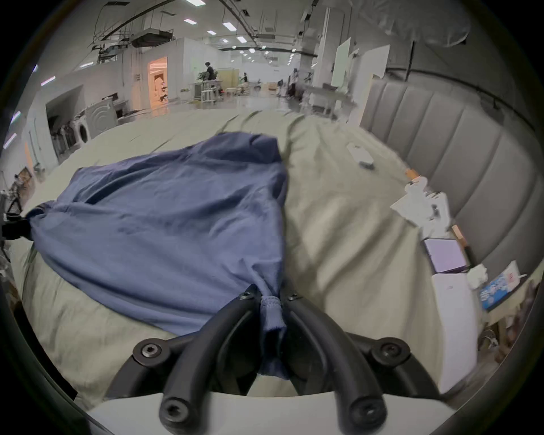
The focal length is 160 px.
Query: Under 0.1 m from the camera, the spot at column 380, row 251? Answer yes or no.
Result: No
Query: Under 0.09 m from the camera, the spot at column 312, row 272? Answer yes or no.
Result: No
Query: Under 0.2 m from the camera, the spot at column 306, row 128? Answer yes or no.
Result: No
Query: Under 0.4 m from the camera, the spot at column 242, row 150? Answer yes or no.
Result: Yes
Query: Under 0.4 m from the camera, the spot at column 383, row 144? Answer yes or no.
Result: No
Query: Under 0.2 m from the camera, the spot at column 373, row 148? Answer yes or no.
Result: No
